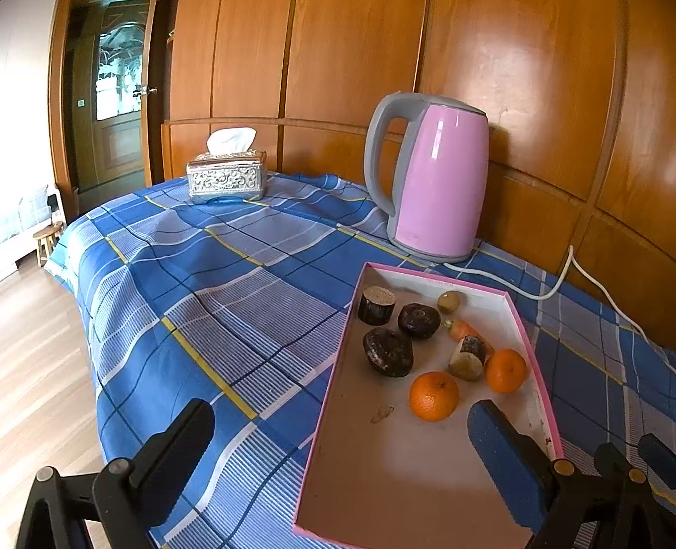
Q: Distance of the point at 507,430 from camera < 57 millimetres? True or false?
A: False.
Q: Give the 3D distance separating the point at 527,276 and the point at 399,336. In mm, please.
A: 337 millimetres.
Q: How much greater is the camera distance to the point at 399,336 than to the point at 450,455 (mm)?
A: 74 millimetres.
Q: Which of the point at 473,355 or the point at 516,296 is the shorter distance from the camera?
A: The point at 473,355.
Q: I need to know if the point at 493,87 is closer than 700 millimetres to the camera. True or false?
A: True.
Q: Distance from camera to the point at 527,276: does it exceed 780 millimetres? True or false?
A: False.
